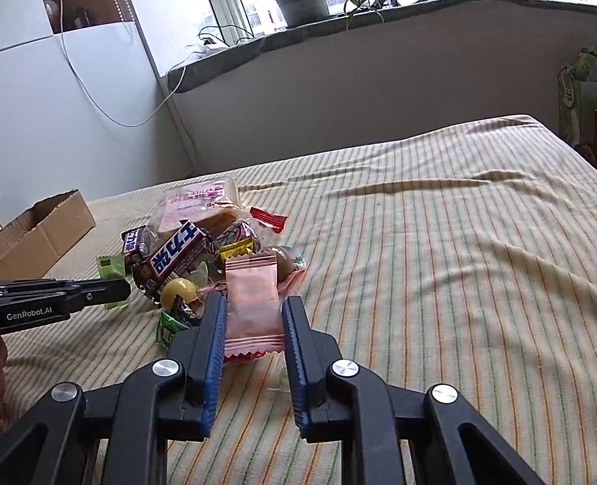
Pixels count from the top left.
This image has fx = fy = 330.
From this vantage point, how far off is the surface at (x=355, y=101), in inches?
The distance from the camera to the surface at (x=355, y=101) is 29.2 inches.
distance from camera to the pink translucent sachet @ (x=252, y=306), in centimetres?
The camera sees the pink translucent sachet @ (x=252, y=306) at a depth of 12.1 centimetres.
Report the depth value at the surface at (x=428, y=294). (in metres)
The estimated depth of the surface at (x=428, y=294) from the camera is 0.187 metres.
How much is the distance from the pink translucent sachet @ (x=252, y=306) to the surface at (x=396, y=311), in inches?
Between the pink translucent sachet @ (x=252, y=306) and the surface at (x=396, y=311), the distance is 3.9 inches.
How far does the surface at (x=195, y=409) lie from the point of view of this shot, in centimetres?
Along the camera's viewing axis, the surface at (x=195, y=409) is 6.8 centimetres out.
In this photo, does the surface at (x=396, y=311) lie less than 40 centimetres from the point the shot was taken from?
Yes
